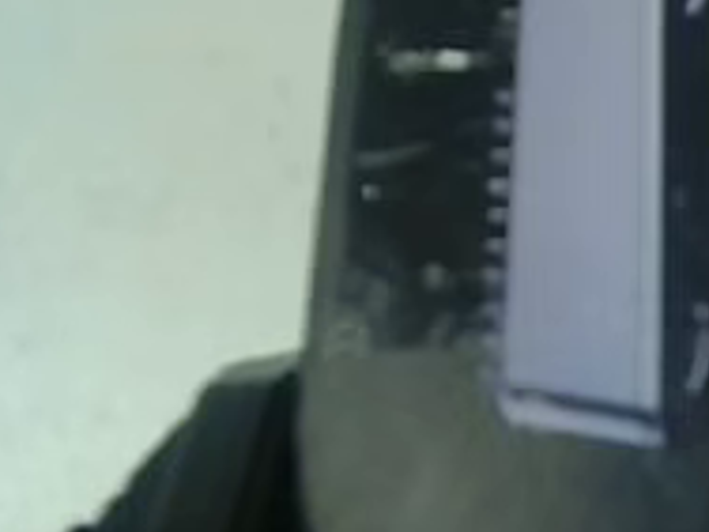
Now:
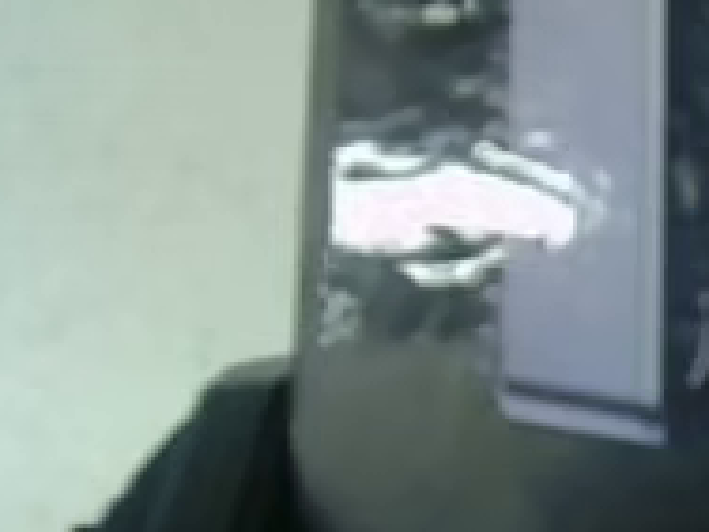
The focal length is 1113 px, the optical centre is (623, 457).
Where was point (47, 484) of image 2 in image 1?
out of view
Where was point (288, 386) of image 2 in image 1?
on the gripper
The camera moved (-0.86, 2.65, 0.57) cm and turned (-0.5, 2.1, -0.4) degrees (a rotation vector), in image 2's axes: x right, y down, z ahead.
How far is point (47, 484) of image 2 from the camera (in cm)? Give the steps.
Match in image 1: out of view, so can't triangulate
Depth: about 10.9 cm
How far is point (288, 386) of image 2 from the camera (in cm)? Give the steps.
Match in image 1: it moves with the camera, so can't triangulate
Depth: about 9.5 cm
